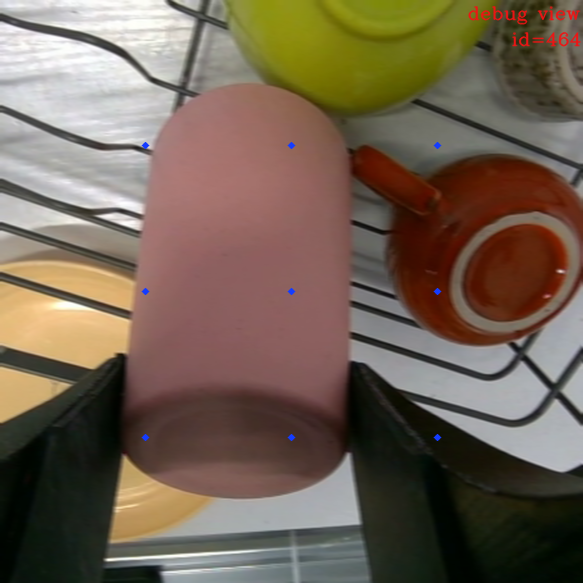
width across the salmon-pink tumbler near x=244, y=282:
6 cm
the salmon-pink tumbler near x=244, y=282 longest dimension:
13 cm
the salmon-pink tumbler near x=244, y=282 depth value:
12 cm
